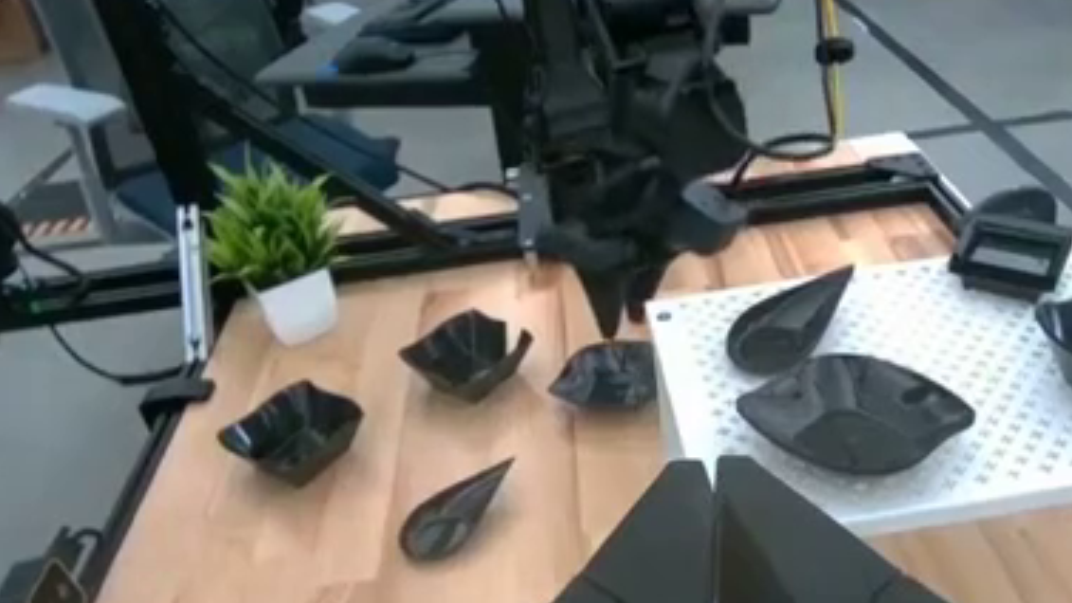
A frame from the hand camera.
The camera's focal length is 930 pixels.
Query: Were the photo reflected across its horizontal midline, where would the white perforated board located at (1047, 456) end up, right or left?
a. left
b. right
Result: b
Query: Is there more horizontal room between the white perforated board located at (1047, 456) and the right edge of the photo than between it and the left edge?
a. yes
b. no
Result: b
